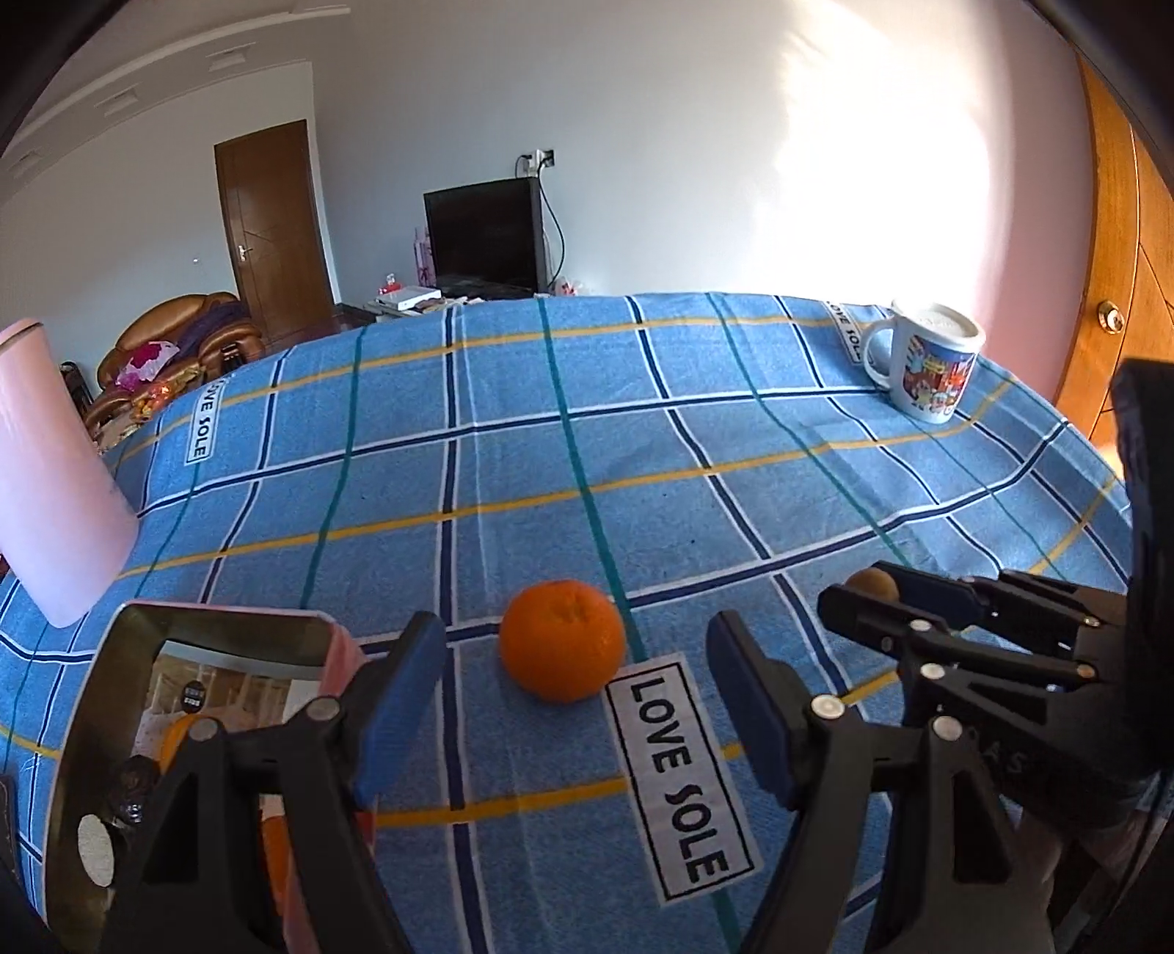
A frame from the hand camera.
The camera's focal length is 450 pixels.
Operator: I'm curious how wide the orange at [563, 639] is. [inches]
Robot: It's about 1.8 in across.
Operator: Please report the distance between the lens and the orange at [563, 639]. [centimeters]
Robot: Its depth is about 14.7 cm.
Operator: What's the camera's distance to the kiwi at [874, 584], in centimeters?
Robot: Around 14.4 cm.
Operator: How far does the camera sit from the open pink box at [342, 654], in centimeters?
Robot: It's 12.9 cm away.
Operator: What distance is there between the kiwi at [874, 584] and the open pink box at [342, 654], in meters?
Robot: Straight line: 0.194 m.
